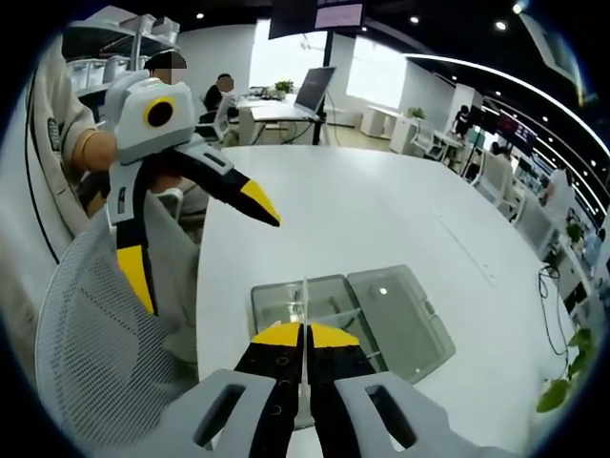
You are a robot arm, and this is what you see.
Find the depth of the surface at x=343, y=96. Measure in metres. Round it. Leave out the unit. 3.87
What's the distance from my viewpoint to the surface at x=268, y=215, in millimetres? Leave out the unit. 178
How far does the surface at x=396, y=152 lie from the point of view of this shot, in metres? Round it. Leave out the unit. 3.32
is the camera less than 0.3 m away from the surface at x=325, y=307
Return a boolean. True
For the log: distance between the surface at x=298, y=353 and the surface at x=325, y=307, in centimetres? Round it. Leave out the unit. 19
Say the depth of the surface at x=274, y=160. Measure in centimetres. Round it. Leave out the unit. 60
